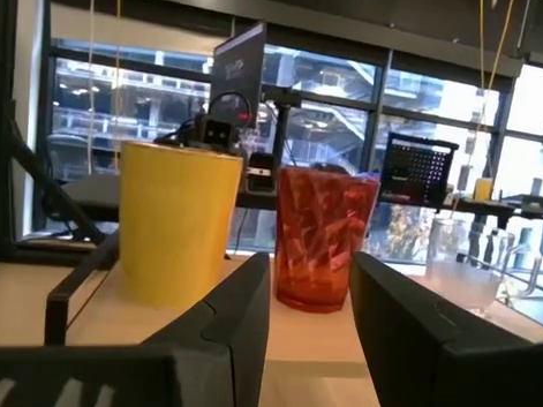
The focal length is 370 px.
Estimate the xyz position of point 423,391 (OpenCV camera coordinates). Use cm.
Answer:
(2.6, 3.3, 6.4)

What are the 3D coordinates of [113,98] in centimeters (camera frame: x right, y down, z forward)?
(-167.9, -111.8, 399.0)

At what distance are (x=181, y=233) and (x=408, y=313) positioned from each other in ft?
0.719

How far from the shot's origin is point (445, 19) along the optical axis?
447.0cm

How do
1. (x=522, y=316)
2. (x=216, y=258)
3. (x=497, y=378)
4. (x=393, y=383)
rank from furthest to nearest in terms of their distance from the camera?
1. (x=522, y=316)
2. (x=216, y=258)
3. (x=393, y=383)
4. (x=497, y=378)

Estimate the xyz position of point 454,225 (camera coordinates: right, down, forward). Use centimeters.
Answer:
(17.0, 2.0, 34.1)

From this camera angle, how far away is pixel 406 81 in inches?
182.65

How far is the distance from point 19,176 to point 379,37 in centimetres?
449.4

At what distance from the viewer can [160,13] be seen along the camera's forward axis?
3.974 m

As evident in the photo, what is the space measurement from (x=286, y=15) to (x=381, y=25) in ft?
3.751

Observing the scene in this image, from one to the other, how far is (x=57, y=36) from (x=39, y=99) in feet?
2.304

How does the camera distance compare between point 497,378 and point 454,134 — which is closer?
point 497,378

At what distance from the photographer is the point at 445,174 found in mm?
2726

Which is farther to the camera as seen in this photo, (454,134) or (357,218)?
(454,134)

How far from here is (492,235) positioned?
0.333 metres

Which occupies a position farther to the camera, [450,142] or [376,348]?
[450,142]

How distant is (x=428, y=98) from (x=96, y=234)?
481.2 centimetres

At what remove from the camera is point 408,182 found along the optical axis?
8.903 ft

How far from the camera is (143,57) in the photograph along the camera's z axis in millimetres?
4001

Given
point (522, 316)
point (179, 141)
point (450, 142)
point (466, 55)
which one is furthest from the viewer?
point (466, 55)

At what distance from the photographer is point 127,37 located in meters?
3.957

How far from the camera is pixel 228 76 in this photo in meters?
1.456

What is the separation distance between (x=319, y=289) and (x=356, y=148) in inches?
177.81
